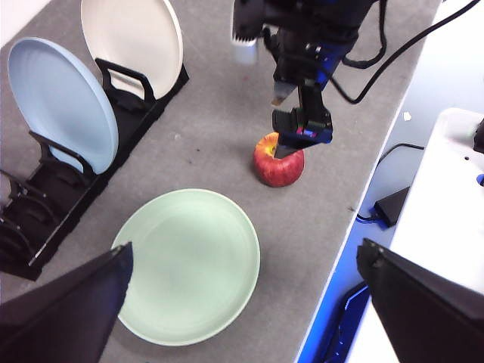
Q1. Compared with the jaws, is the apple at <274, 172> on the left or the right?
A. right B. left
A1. A

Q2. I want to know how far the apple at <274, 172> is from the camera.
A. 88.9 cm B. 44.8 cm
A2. B

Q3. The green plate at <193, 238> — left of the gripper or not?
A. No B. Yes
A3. B

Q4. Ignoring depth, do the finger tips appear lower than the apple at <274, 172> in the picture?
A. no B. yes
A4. B

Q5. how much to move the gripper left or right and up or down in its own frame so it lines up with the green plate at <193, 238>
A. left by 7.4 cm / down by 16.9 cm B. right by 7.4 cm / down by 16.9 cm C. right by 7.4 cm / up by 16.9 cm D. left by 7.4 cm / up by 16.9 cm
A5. A

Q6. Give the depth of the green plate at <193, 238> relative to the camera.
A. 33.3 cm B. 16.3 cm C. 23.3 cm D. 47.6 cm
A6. D

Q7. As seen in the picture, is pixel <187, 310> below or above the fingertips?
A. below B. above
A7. A

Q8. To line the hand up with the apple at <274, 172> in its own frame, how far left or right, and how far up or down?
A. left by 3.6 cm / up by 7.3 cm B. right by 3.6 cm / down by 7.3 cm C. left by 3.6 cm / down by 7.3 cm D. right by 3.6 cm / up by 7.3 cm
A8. B

